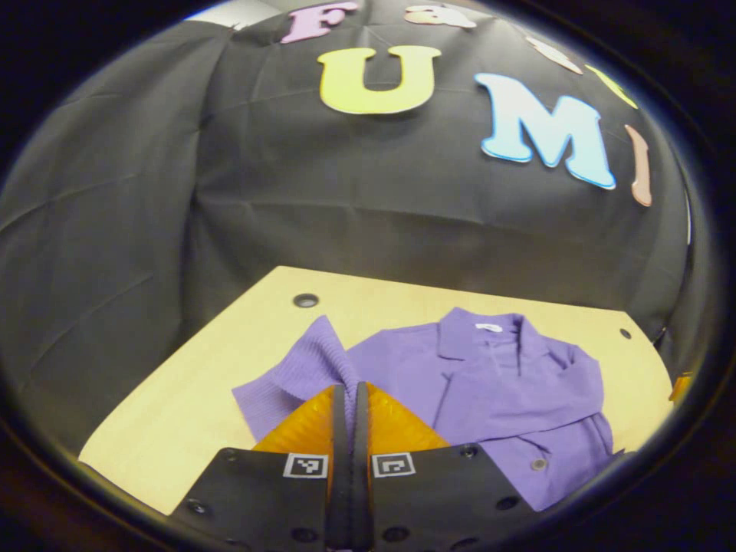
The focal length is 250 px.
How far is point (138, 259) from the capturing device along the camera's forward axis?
58.4 cm

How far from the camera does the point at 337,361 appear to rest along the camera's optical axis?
0.555ft

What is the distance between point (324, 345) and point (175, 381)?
30.0 cm

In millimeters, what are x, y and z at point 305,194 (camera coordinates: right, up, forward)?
(-178, 271, 661)

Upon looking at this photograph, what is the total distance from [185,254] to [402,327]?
929 mm

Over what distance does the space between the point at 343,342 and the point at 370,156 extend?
0.52 m

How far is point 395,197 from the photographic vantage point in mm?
607

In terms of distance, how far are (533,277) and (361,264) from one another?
0.51m

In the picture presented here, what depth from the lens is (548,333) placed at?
0.46m

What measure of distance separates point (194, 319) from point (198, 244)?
15.51 inches

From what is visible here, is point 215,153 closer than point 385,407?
No

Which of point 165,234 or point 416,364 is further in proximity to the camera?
point 165,234

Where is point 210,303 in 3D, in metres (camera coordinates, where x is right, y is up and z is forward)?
(-0.734, -0.142, 0.971)

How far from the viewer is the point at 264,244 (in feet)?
2.51

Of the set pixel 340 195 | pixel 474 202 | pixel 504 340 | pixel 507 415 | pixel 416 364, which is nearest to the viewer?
pixel 507 415

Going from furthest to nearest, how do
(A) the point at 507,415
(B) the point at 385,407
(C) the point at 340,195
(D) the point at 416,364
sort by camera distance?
(C) the point at 340,195 → (D) the point at 416,364 → (A) the point at 507,415 → (B) the point at 385,407

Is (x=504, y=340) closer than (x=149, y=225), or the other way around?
(x=504, y=340)

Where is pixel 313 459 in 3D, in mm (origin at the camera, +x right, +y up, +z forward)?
(-16, -70, 59)

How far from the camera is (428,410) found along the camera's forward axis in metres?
0.28

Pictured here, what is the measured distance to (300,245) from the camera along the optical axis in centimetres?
73.3

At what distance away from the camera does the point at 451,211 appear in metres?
0.58

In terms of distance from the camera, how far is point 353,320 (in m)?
0.49

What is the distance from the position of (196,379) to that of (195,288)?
0.82 meters
